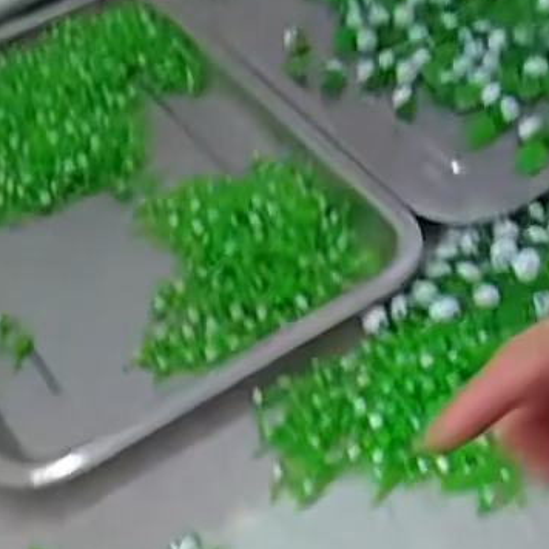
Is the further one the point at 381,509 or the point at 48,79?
the point at 48,79

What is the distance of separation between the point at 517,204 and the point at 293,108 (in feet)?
0.53

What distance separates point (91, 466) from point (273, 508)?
0.289ft

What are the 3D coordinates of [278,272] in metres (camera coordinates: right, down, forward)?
(0.002, -0.001, 0.496)

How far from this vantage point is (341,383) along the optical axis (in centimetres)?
45.3

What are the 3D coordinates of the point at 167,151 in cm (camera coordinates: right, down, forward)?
(-7.0, -8.0, 59.5)

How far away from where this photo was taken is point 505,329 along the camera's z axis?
0.46 metres

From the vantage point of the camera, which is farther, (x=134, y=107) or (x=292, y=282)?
(x=134, y=107)

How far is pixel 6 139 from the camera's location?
59.0 centimetres

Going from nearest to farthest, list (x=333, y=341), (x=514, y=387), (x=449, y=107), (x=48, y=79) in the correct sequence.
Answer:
(x=514, y=387)
(x=333, y=341)
(x=449, y=107)
(x=48, y=79)

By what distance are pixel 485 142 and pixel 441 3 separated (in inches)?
4.81

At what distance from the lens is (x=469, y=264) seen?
492 mm

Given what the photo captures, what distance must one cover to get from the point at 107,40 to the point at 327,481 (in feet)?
1.24

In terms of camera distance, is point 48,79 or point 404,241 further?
point 48,79

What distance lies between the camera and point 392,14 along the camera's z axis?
24.65 inches

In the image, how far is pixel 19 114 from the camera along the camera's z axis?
0.61m

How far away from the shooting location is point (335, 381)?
45.3 centimetres

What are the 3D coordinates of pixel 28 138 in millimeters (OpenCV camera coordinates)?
(-158, -88, 580)

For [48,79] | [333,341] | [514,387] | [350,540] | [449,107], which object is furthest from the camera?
[48,79]

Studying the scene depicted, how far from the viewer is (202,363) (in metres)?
0.48

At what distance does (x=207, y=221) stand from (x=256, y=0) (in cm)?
25.4

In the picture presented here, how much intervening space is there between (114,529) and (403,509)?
134 mm

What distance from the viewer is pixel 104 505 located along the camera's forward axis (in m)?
0.42
